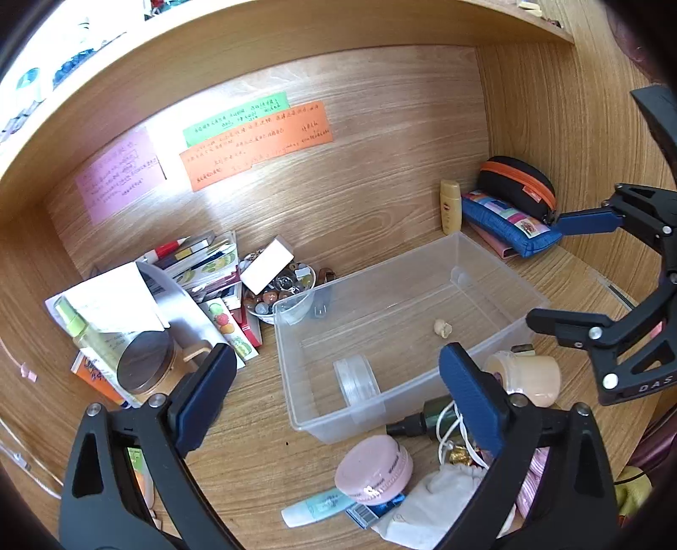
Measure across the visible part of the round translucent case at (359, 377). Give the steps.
Actual size ≈ 3.0 cm
Endpoints: (339, 385), (373, 372)
Size in pixels = √((373 − 339)² + (385 − 372)²) = 36 px
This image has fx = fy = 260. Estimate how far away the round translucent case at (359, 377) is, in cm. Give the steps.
Distance from the camera = focal length × actual size / size in pixels = 260 × 3.0 / 36 = 21.7 cm
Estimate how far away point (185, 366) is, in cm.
23.5
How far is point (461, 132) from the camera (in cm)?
38.5
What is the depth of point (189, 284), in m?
0.26
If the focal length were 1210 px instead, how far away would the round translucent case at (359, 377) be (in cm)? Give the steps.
Distance from the camera = focal length × actual size / size in pixels = 1210 × 3.0 / 36 = 100.8 cm
